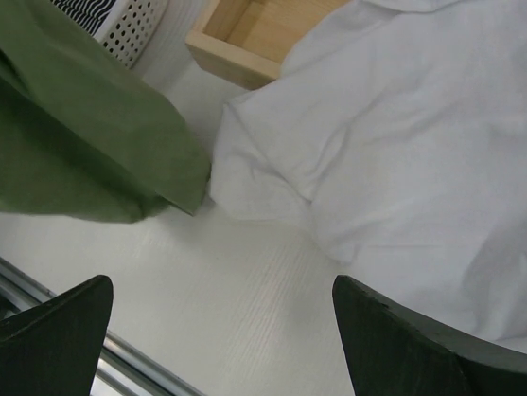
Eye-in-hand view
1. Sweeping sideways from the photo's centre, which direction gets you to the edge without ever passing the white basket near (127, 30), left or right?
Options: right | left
right
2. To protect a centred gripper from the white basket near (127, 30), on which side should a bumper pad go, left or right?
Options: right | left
left
